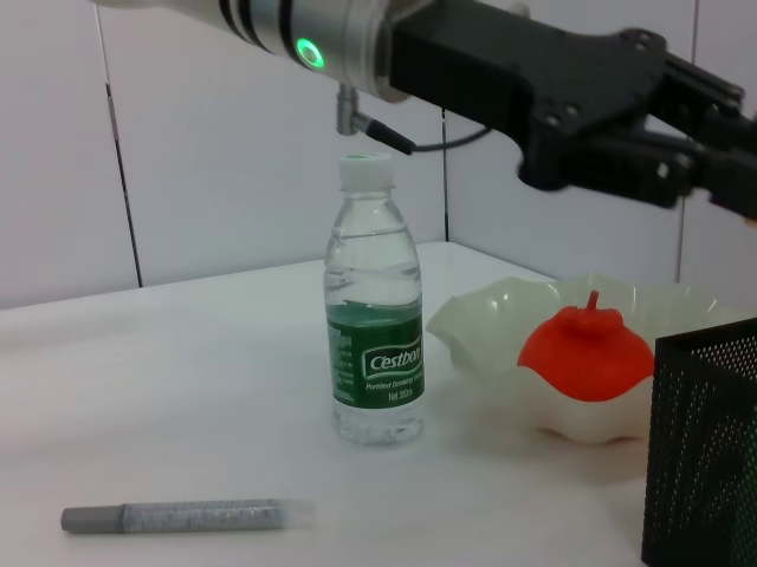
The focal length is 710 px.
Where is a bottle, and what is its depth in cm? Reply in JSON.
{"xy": [375, 314], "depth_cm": 41.7}
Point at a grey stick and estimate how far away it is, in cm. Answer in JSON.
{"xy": [179, 516], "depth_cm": 36.9}
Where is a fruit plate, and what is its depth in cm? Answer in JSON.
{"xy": [497, 336], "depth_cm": 55.0}
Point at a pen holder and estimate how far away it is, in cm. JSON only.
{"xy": [704, 455], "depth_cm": 28.7}
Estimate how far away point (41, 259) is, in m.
0.778
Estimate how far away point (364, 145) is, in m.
0.890
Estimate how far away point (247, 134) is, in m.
0.829
